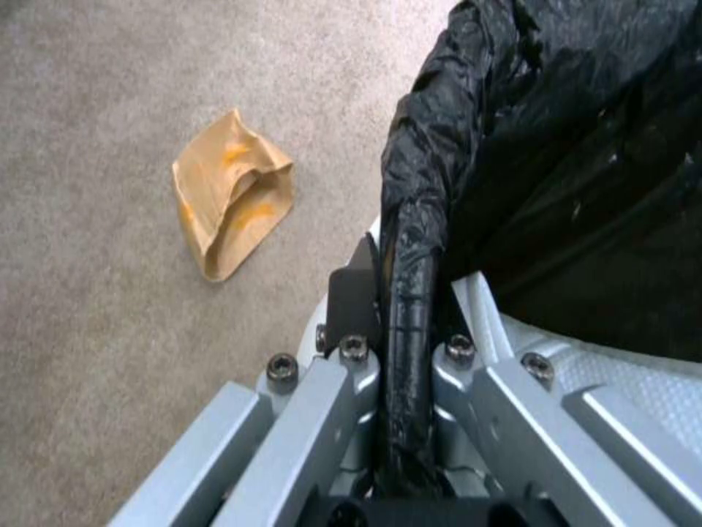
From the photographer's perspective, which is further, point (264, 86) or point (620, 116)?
point (264, 86)

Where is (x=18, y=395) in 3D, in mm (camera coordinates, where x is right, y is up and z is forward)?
(-340, -102, 366)

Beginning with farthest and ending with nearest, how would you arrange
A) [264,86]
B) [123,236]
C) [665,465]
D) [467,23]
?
1. [264,86]
2. [123,236]
3. [467,23]
4. [665,465]

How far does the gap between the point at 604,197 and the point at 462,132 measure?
115mm

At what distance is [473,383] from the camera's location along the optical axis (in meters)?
0.088

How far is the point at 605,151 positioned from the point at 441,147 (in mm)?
112

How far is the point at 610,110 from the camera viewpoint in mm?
165

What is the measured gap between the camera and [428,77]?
0.404 ft

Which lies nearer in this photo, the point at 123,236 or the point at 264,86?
the point at 123,236

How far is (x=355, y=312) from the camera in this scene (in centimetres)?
10.8

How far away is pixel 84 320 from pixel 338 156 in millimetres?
383

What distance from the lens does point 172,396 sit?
1.300ft

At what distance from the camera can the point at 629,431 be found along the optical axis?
0.231 feet

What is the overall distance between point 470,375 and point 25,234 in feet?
1.786

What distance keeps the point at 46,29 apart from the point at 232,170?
1.259 ft

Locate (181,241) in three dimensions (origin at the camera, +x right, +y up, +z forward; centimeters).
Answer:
(-22.1, 2.1, 47.0)

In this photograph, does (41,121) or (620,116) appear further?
(41,121)

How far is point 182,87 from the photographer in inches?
22.65

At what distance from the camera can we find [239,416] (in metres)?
0.077

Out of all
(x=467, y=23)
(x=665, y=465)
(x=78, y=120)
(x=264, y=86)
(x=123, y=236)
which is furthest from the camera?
(x=264, y=86)

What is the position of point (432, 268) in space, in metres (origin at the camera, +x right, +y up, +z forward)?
(0.023, -0.001, 0.100)

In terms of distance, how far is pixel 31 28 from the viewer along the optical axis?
0.558 metres

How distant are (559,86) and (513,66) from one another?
0.080 ft
